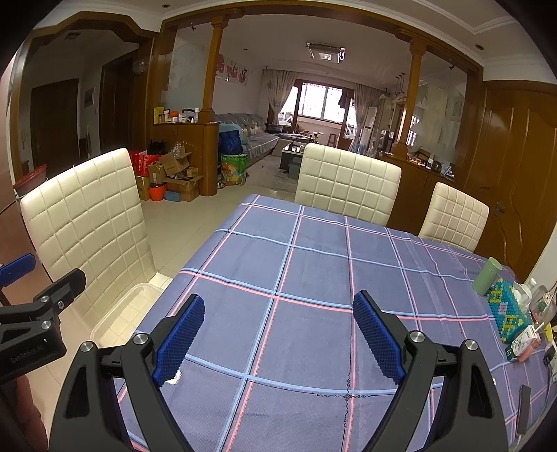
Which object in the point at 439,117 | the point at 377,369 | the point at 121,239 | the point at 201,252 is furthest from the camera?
the point at 439,117

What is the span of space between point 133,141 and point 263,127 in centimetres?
386.6

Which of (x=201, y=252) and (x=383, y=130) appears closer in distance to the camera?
(x=201, y=252)

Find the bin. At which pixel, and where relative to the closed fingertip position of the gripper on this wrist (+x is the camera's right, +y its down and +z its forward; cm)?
(129,302), offset (-54.4, 20.4, 48.8)

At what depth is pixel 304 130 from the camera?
17.891 ft

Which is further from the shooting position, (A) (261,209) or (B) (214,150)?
(B) (214,150)

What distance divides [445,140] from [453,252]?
2138 millimetres

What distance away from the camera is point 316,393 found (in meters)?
0.237

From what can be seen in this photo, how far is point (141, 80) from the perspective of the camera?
1.650m

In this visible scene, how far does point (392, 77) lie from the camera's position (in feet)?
10.087

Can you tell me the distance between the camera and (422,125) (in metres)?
1.937

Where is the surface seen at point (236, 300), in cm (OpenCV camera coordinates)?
(-7.4, 11.4, 36.3)

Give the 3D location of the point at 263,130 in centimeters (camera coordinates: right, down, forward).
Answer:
(-39.3, -275.6, 507.5)

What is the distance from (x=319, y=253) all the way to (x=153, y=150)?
7.874ft

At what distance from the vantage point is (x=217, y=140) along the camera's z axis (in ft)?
7.163

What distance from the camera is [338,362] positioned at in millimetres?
282

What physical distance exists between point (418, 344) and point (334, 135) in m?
6.190

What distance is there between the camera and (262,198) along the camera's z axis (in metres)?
0.726
